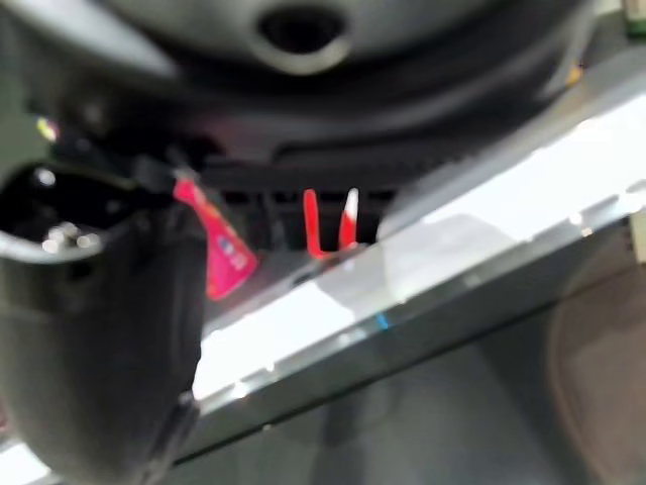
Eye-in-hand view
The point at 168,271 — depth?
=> 65 mm
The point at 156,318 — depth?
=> 66 mm
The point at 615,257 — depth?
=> 156 mm
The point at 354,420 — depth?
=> 215 mm
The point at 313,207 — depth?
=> 108 mm
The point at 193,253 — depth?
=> 72 mm
